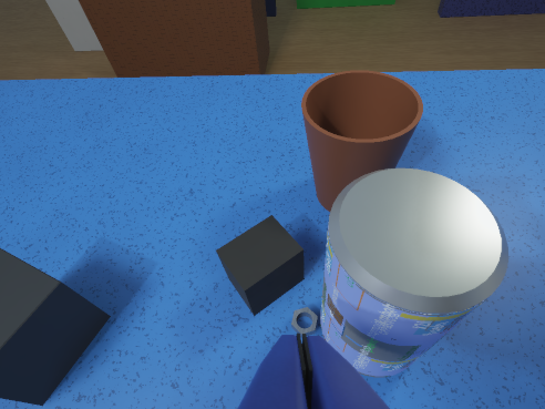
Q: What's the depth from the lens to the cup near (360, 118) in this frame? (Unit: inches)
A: approximately 10.3 in
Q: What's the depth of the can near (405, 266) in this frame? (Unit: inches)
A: approximately 4.5 in
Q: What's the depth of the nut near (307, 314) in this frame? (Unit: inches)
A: approximately 8.8 in
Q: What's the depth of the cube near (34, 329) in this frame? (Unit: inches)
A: approximately 7.3 in
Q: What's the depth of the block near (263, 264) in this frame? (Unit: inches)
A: approximately 8.1 in
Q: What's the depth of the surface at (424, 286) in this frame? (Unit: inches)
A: approximately 4.3 in
